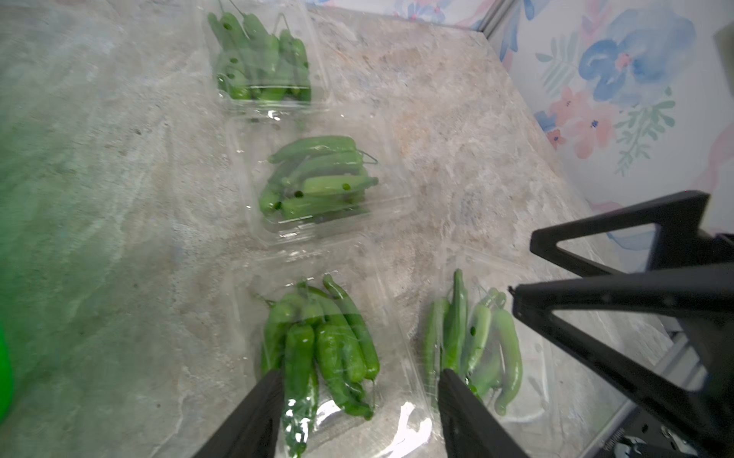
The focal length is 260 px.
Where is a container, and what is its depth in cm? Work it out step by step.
Pixel: (256, 136)
Edge pixels: (238, 183), (399, 157)
Apparent span = sqrt((399 - 238)^2 + (183 - 157)^2) = 163 px
Real span ≈ 20.9 cm
Distance from the camera = focal length * real span / apparent span = 260 * 20.9 / 163 = 33.3 cm
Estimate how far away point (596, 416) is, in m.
0.33
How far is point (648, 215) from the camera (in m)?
0.14
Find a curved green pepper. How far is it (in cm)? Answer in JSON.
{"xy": [342, 299], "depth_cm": 24.7}
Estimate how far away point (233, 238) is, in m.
0.26
